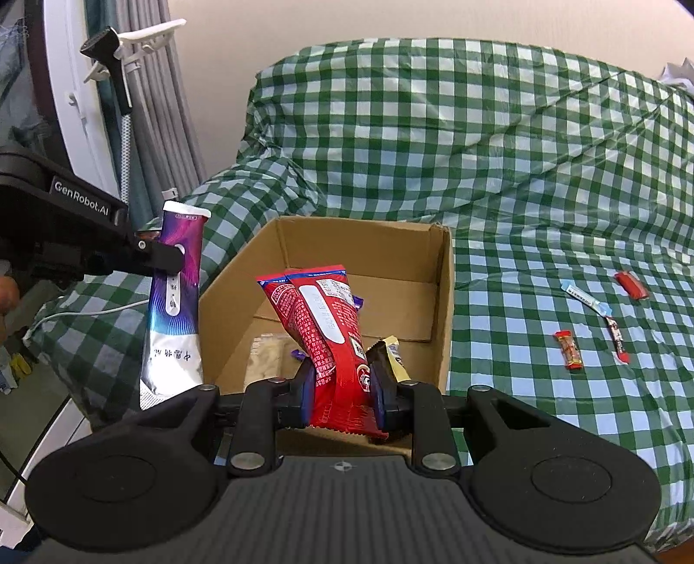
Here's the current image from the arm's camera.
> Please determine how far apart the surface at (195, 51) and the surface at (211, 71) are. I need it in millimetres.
109
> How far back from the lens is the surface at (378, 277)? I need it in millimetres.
541
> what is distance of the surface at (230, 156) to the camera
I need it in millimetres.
1012
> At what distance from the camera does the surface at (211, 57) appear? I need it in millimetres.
795
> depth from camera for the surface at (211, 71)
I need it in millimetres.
826
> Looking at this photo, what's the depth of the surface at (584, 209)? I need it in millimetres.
563
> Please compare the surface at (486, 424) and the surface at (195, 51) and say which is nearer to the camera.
surface at (486, 424)
